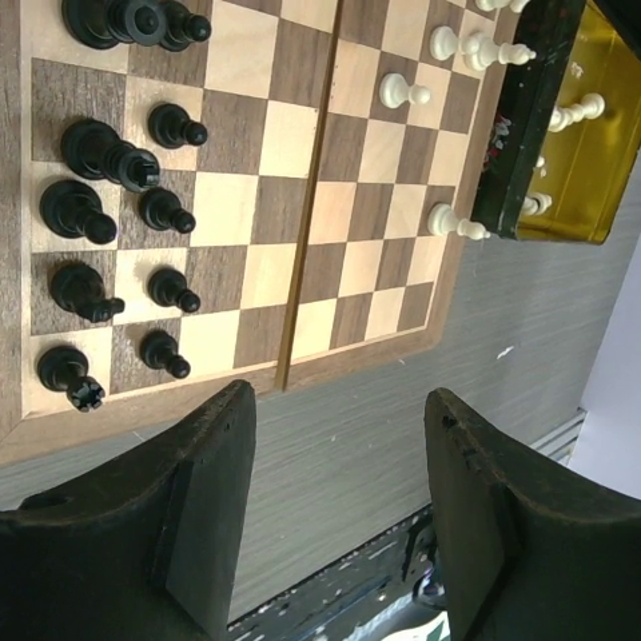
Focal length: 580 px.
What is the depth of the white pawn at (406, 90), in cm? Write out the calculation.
True size ≈ 2.4 cm
Edge pixels: (379, 90), (429, 90)
Size in pixels = 429 - 379 = 50 px
Depth = focal length × true size / size in pixels = 580 × 2.4 / 50 = 27.8 cm
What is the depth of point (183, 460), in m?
0.090
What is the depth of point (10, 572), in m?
0.047
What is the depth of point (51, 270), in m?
0.199
